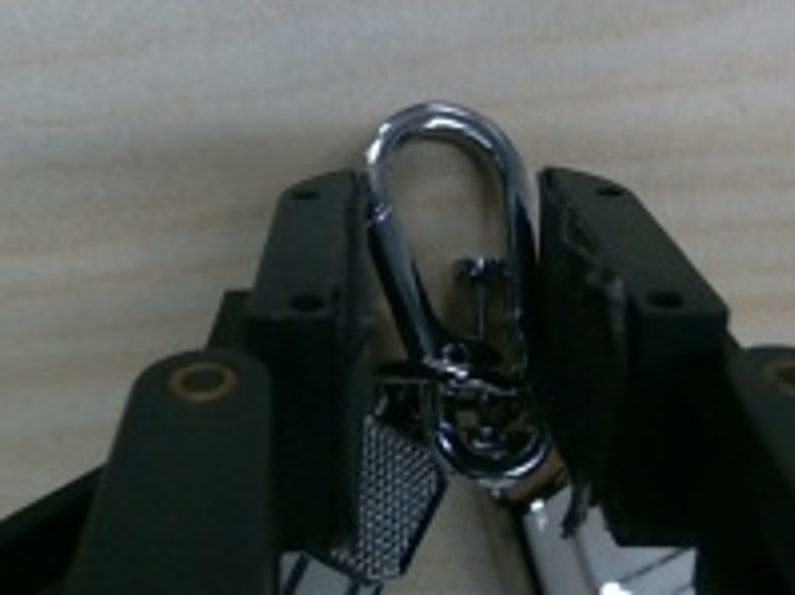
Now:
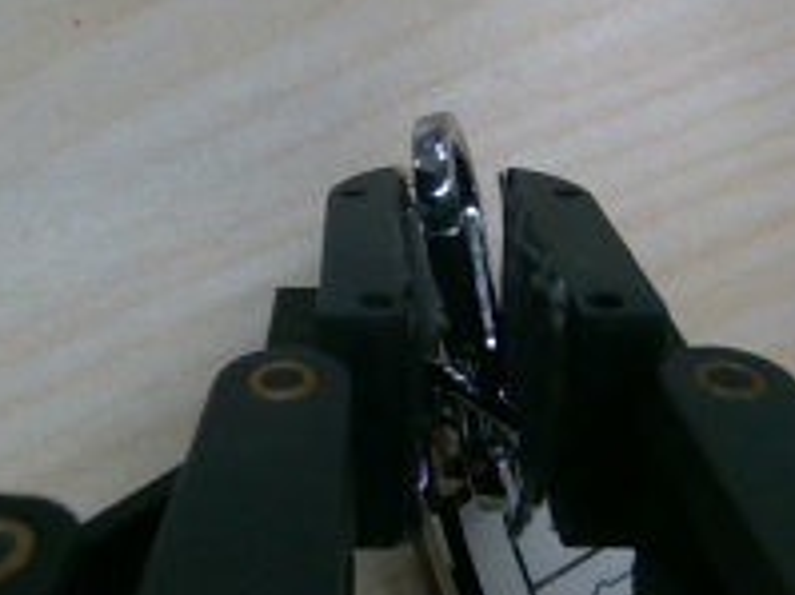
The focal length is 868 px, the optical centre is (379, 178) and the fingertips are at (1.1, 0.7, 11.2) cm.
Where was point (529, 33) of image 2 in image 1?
[778, 63]
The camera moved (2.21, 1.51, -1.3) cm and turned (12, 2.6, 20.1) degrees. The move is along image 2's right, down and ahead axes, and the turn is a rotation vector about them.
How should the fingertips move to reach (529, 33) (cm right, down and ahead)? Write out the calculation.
Same point in image 1: (778, 63)
Lens distortion: small
Corrected for the turn = (778, 63) rotated by (-12, -2.6, -20.1) degrees = (694, 124)
Parallax in x = 694 - 529 = 165 px
Pixels from centre = 694 - 379 = 315 px
Depth = (focal length * move right - pixels from centre * move ahead) / parallax = (868 * 2.21 - 315 * (-1.3)) / 165 = (1918.28 - (-409.5)) / 165 = 2327.78 / 165 = 14.1 cm
Right of the camera = (x - centre x) * depth / focal length = (529 - 379) * 14.1 / 868 = 2.4 cm
Down from the camera = (y - centre y) * depth / focal length = (33 - 178) * 14.1 / 868 = -2.4 cm
Offset = (right, down, depth) - fingertips = (2.4, -2.4, 14.1) - (1.1, 0.7, 11.2) = (1.3, -3.1, 2.9) cm
Would closing now pinch that exact spot? no
